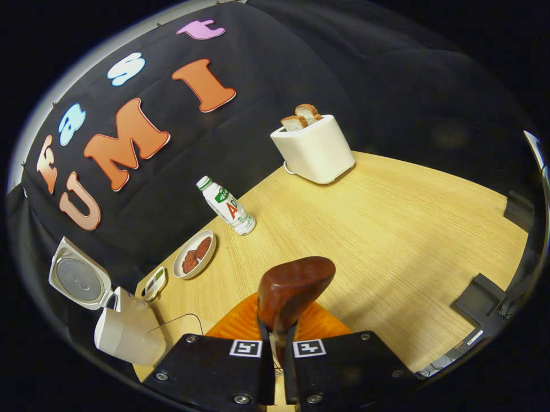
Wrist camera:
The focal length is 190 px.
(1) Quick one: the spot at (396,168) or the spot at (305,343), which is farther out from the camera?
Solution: The spot at (396,168).
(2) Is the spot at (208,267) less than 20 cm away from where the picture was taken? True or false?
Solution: False.
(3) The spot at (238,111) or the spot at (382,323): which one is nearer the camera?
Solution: The spot at (382,323).
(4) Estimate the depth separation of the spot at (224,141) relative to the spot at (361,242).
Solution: Around 42.7 cm.
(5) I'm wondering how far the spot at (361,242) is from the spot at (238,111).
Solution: Around 69.3 cm.
